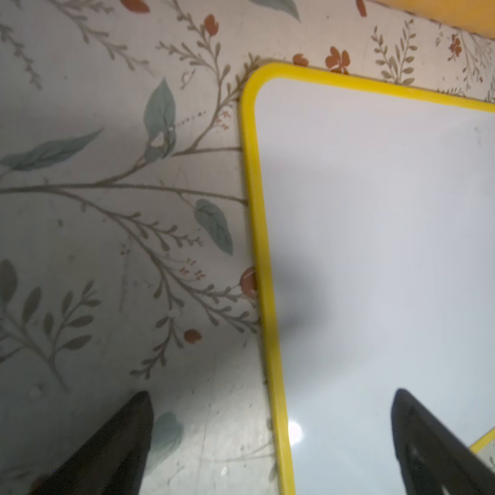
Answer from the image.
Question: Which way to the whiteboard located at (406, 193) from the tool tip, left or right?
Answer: Right

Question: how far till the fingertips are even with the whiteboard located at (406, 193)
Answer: 9.2 cm

